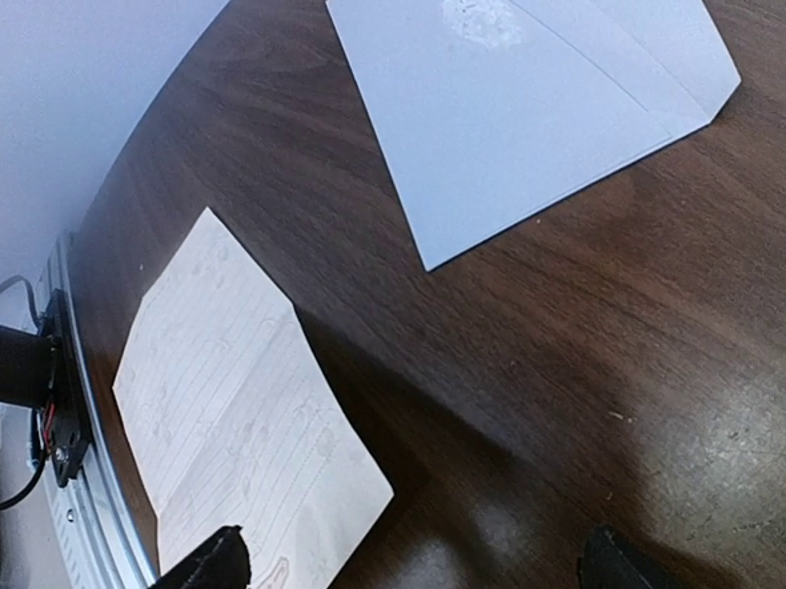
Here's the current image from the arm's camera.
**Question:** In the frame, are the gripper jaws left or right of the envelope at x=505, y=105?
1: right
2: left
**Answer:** 2

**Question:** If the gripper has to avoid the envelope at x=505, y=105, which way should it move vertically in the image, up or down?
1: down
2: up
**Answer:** 1

